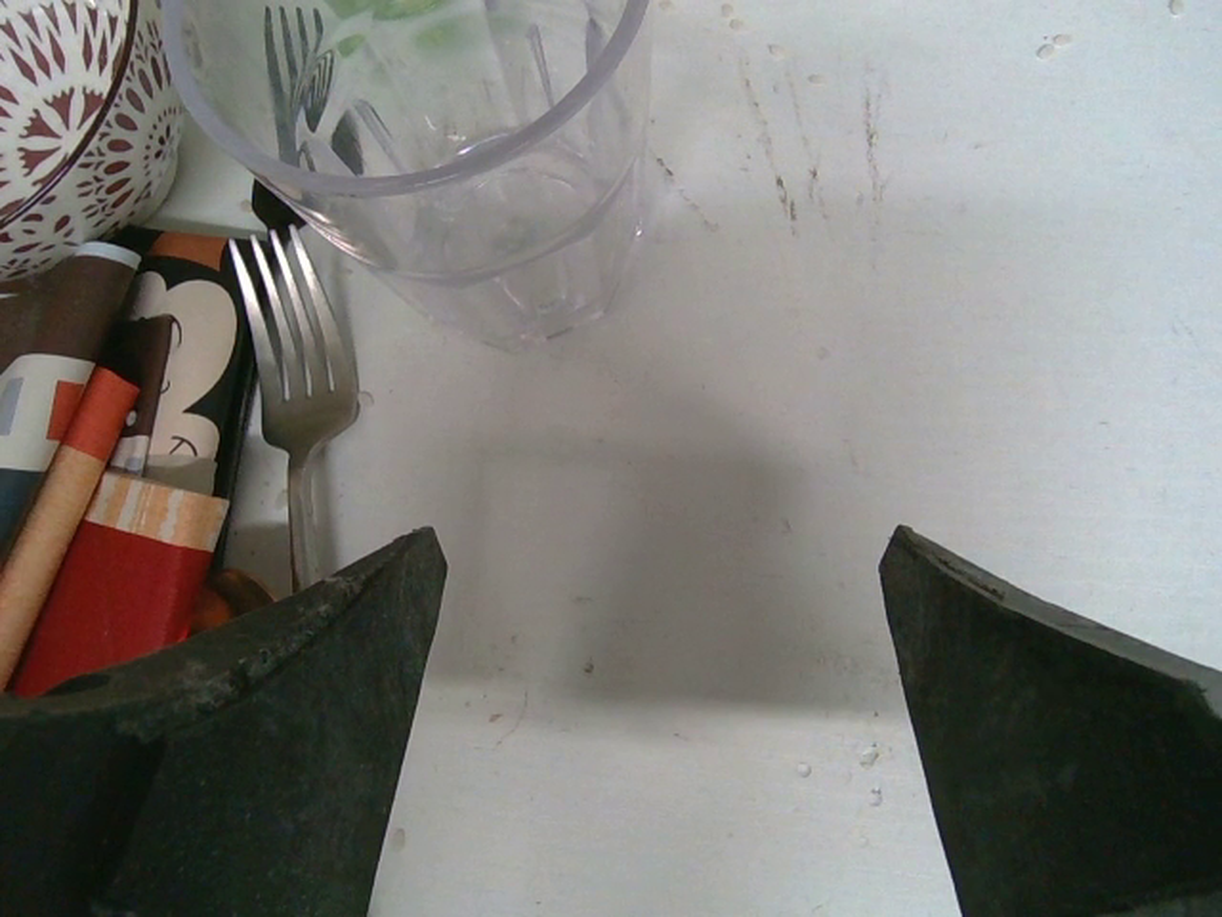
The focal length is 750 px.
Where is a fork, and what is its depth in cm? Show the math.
Position in the image: (302, 358)
Edges: (262, 415), (357, 398)
Size in pixels = √((357 − 262)² + (415 − 398)²) = 97 px
Physical size ≈ 2.5 cm
Distance = focal length × physical size / size in pixels = 750 × 2.5 / 97 = 19.3 cm
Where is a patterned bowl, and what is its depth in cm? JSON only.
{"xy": [79, 163], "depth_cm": 16.1}
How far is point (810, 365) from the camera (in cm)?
18.7
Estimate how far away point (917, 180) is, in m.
0.20
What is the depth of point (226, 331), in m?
0.19
